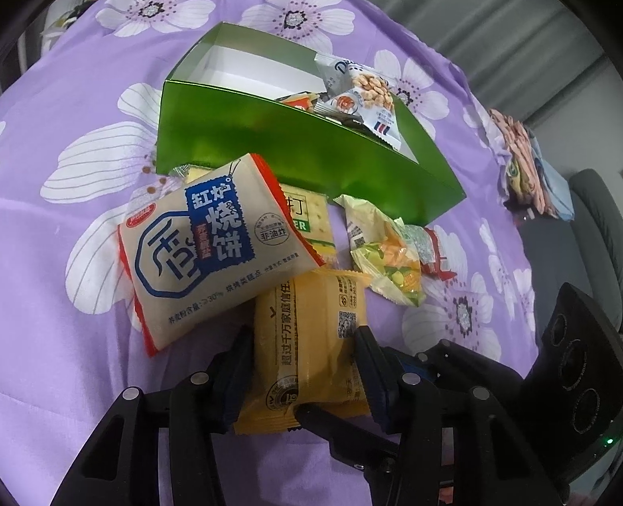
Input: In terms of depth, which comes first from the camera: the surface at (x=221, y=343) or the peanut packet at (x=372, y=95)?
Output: The surface at (x=221, y=343)
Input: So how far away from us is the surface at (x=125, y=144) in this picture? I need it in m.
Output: 0.128 m
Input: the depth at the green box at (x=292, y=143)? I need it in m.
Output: 0.140 m
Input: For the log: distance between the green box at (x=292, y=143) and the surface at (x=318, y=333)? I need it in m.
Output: 0.109 m
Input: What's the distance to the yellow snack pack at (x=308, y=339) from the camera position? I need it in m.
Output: 0.104 m
